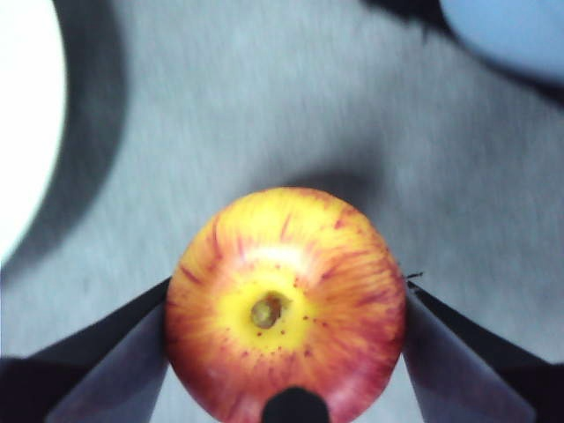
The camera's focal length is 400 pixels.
How far are the spot at pixel (471, 130) and the spot at pixel (339, 227) from each other in m? No need to be exact.
Looks like 0.09m.
How far are the spot at pixel (148, 212) and the spot at pixel (75, 390) from each other in m? No need to be exact.
Looks like 0.10m.
How far are the spot at pixel (363, 161) and the spot at pixel (123, 293) from each other in m? No need to be exact.
Looks like 0.11m.
What's the camera's distance to the spot at pixel (123, 293) in m? No need to be exact.
It's about 0.16m away.
